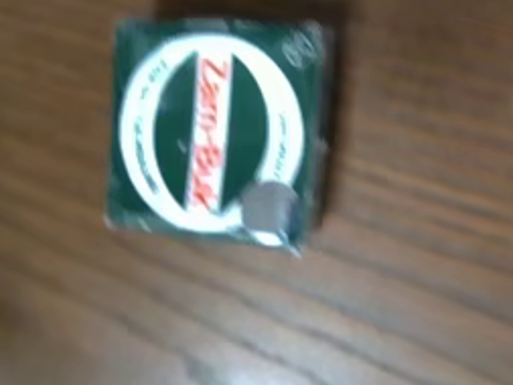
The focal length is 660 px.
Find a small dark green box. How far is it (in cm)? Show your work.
Pixel: (220, 80)
Opposite edges: (213, 238), (224, 21)
Size in the image = sqrt((224 - 213)**2 + (238 - 21)**2) = 217 px
Actual size ~ 6.1 cm
Depth = focal length * actual size / size in the image = 660 * 6.1 / 217 = 18.6 cm
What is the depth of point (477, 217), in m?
0.196
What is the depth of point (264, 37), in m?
0.180
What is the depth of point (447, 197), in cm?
19.7
